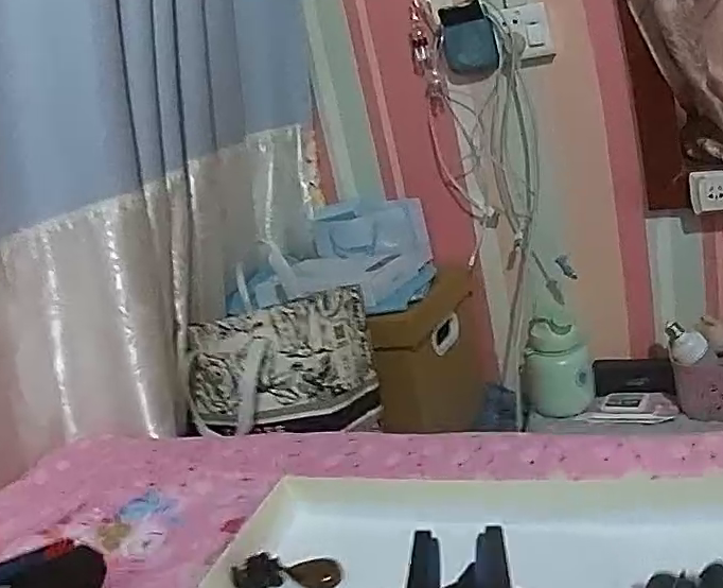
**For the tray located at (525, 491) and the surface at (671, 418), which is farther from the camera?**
The surface at (671, 418) is the more distant one.

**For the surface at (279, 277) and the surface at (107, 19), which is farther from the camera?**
The surface at (279, 277) is the more distant one.

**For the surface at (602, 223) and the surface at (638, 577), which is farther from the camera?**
The surface at (602, 223) is the more distant one.

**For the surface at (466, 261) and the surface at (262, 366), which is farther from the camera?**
The surface at (466, 261) is the more distant one.

